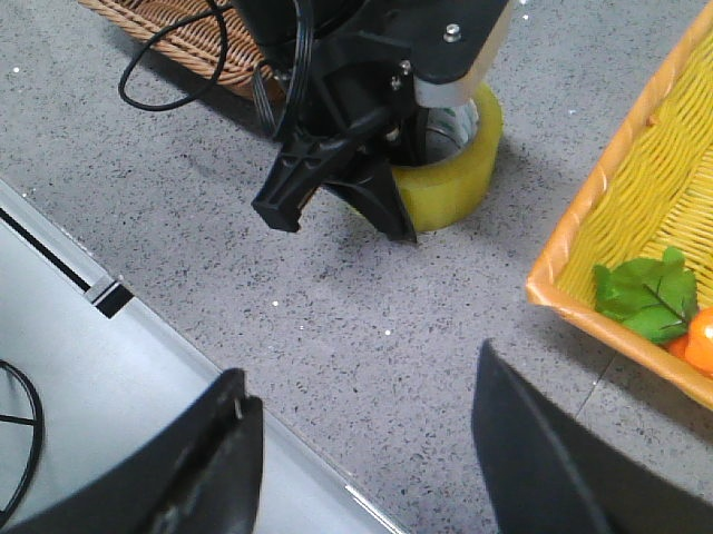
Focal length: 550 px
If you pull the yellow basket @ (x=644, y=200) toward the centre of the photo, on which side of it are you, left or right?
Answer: Left
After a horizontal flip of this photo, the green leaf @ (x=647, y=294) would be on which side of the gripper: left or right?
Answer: Left
